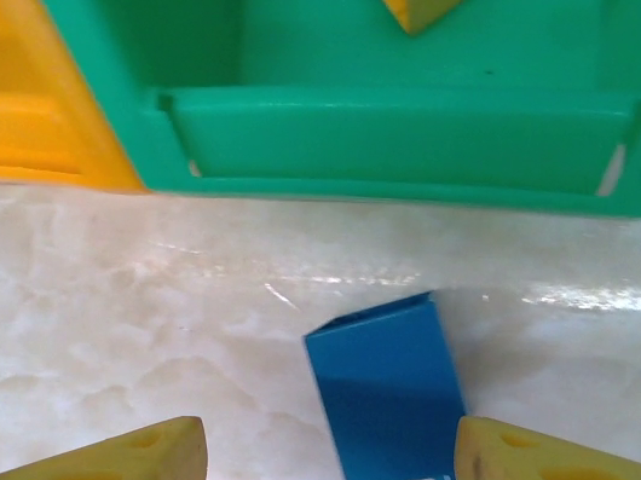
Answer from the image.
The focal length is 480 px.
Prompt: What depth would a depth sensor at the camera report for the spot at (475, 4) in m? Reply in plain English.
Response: That's 0.131 m.

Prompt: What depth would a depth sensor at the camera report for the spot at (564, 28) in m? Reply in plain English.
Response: That's 0.125 m.

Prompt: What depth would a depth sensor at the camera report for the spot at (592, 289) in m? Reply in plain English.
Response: That's 0.124 m.

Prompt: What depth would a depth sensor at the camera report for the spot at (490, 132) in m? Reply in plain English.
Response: That's 0.093 m.

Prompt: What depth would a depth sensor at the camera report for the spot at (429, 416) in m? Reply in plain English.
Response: That's 0.104 m.

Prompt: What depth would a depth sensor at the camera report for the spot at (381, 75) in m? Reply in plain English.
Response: That's 0.137 m.

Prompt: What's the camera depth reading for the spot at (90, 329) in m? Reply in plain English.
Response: It's 0.164 m away.

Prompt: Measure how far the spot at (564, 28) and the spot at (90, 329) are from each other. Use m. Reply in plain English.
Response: My estimate is 0.172 m.

